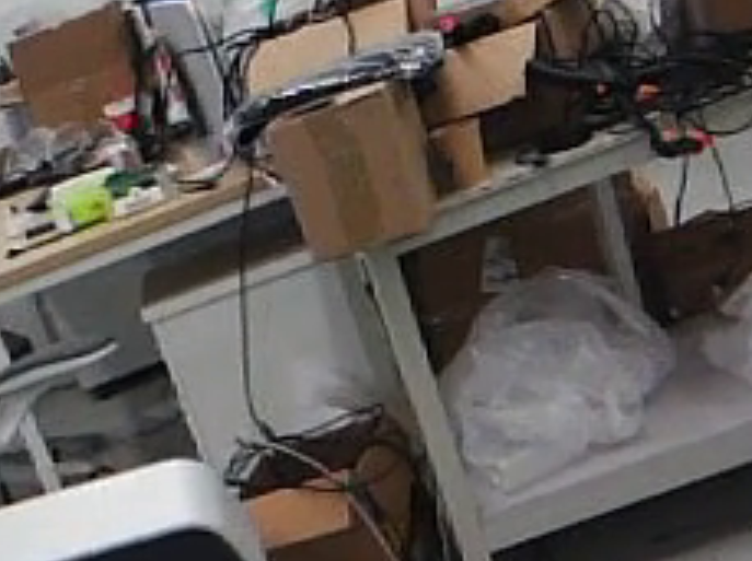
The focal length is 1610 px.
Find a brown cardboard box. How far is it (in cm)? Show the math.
Location: (73, 70)
Opposite edges: (21, 91), (133, 53)
Size in the image = sqrt((133 - 21)**2 + (91 - 53)**2) = 118 px
True size ~ 26.1 cm
Distance = focal length * true size / size in the image = 1610 * 26.1 / 118 = 356.1 cm
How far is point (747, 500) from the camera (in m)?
2.523
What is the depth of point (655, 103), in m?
2.178
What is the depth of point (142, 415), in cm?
374.3
